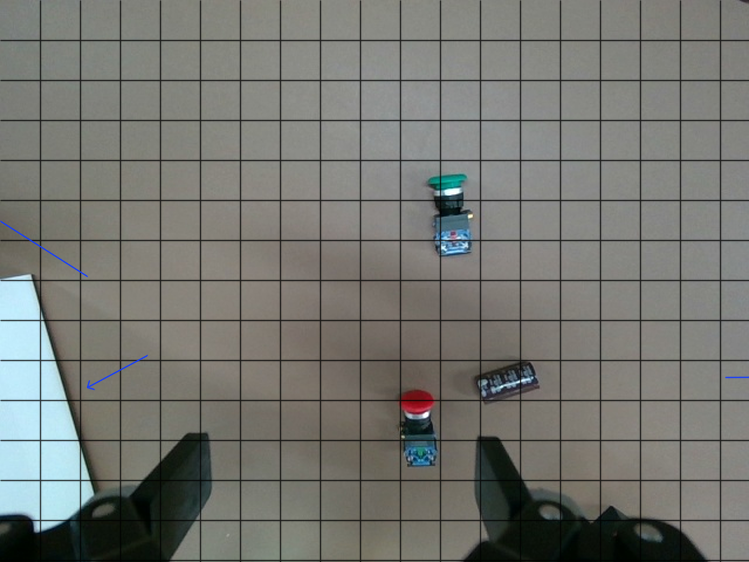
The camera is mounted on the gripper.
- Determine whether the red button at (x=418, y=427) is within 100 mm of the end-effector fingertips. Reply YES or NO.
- NO
